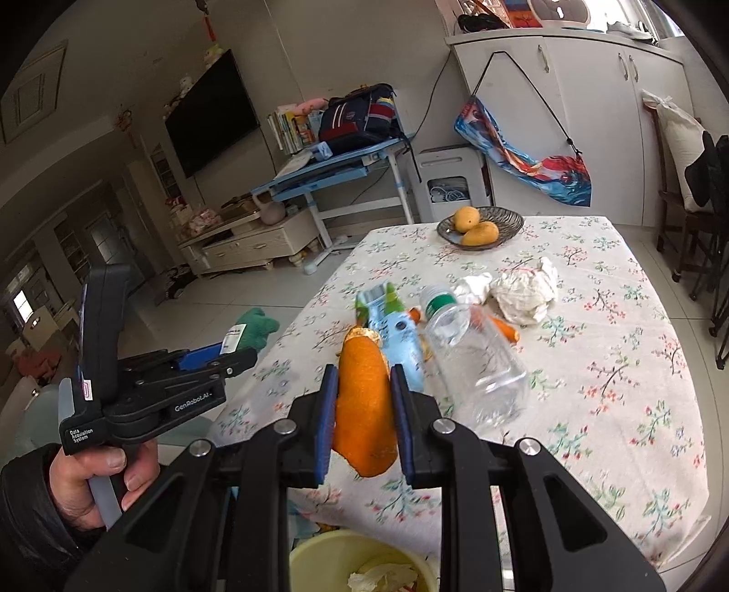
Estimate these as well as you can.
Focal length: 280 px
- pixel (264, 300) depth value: 5.0 feet
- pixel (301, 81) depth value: 4.1 feet
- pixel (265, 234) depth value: 5.4 feet
